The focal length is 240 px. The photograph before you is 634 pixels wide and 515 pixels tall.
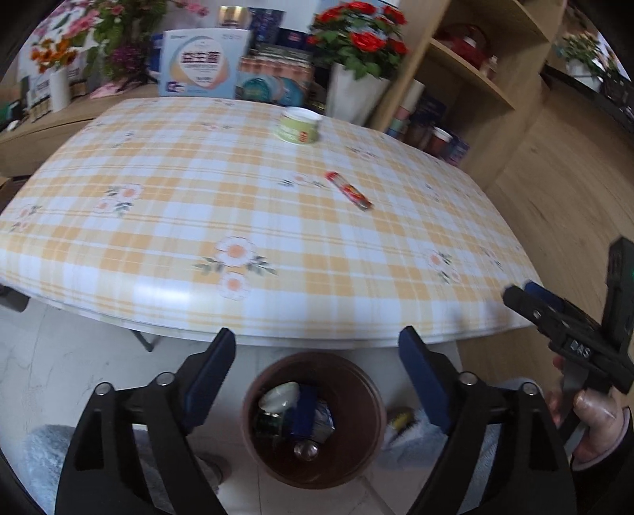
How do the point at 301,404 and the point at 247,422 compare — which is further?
the point at 301,404

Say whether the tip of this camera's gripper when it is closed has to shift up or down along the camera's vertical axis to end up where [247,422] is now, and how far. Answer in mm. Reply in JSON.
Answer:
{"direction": "down", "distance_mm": 217}

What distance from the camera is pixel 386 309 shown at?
0.816ft

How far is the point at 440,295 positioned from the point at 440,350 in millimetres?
705

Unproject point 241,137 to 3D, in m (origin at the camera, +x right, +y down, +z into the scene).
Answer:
(-0.132, -0.226, 0.382)

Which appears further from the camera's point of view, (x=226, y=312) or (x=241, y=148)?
(x=241, y=148)

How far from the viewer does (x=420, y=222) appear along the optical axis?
1.235ft

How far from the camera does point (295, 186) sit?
0.33 meters

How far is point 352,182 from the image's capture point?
38.3cm

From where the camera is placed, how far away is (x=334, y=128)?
53.5cm

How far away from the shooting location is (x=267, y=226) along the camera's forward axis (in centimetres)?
26.6

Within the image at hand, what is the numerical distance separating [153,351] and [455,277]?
72.9cm

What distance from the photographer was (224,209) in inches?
10.34

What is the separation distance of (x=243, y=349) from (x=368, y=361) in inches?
15.47

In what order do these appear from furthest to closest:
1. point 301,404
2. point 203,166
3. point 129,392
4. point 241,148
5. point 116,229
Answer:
1. point 301,404
2. point 241,148
3. point 203,166
4. point 116,229
5. point 129,392

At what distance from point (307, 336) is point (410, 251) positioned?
0.19 meters

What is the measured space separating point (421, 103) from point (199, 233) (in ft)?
3.26

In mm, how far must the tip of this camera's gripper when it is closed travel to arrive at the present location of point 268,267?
115

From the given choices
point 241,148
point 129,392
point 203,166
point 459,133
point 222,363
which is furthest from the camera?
point 459,133

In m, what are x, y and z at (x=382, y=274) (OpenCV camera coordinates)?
(0.077, 0.013, 0.274)

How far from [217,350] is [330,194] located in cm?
29.4

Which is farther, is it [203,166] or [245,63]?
[245,63]

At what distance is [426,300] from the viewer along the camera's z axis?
0.889 feet

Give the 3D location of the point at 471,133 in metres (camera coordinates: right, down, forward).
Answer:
(0.628, -0.522, 0.731)

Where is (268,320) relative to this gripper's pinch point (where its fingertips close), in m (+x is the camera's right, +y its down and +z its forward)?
(-0.041, 0.016, 0.079)

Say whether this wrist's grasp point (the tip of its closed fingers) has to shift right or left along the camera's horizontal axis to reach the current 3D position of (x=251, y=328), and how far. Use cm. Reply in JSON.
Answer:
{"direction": "left", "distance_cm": 5.6}

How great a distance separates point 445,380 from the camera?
0.07 metres
